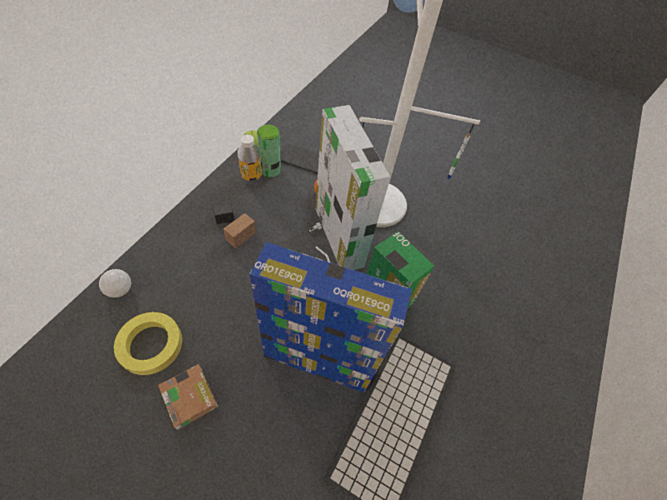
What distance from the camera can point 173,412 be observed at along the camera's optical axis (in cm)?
67.3

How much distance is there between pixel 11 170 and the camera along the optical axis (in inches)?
82.47

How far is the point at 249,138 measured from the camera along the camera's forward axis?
921mm

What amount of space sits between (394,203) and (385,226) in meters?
0.07

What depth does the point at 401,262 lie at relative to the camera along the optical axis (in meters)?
0.72

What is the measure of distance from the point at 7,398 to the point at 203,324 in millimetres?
345

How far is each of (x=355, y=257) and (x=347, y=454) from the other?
0.38m

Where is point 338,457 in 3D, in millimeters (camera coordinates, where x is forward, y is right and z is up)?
(667, 8, -354)

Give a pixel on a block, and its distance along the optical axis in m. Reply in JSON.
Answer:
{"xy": [223, 213], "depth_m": 0.907}

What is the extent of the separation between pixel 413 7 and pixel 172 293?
0.75 m

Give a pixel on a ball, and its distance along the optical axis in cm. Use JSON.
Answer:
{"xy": [115, 283], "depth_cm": 76.9}

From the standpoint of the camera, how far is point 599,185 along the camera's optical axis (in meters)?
1.12

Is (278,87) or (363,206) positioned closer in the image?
(363,206)

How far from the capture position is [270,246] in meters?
0.52

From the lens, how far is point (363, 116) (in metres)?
1.21

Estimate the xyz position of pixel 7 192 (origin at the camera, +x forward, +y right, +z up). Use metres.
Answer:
(2.011, -1.671, 0.293)

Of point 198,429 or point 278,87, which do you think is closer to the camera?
point 198,429

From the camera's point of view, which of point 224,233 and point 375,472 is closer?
point 375,472

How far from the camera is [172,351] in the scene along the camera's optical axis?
2.403 feet

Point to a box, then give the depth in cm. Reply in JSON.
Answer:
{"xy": [325, 316], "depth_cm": 52.7}
